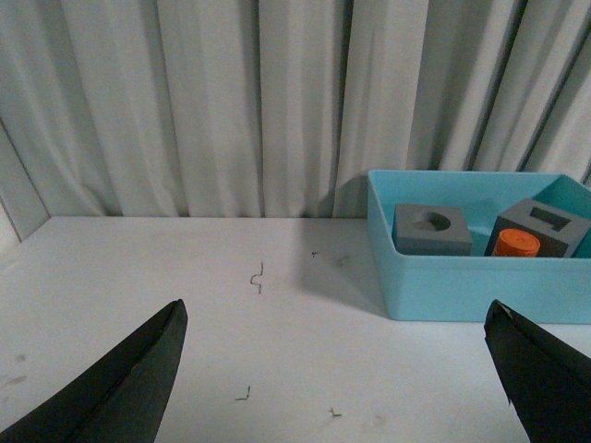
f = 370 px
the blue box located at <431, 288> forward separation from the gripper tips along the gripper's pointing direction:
24.6 cm
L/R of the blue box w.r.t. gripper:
Right
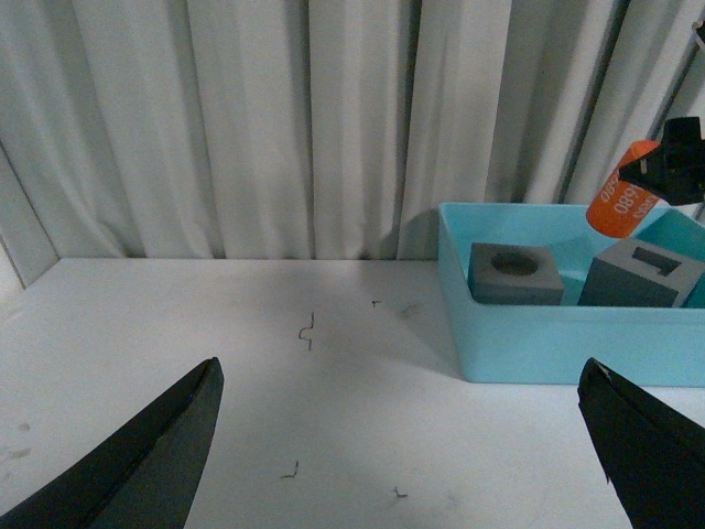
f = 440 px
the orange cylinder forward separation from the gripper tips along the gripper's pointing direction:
30.7 cm
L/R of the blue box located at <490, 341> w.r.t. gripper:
Right
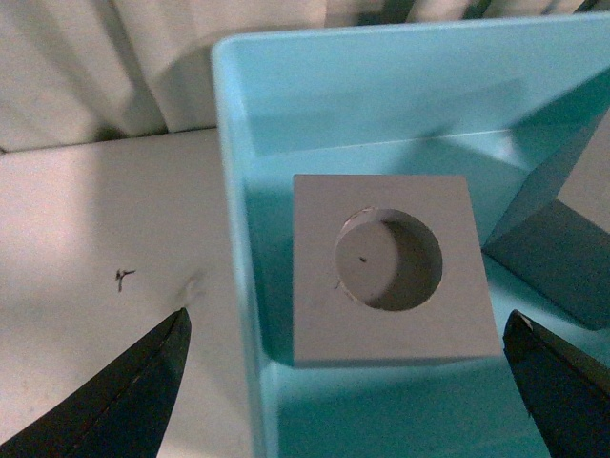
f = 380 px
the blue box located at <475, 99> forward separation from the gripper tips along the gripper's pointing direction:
21.4 cm
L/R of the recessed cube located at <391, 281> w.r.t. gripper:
Right
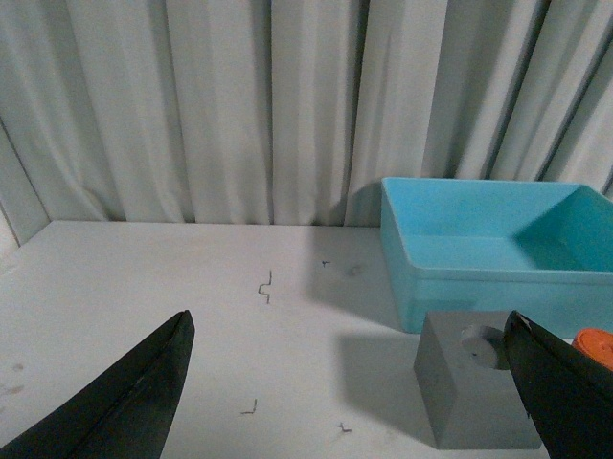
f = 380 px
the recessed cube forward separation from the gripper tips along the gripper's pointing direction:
12.4 cm
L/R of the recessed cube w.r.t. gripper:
Right
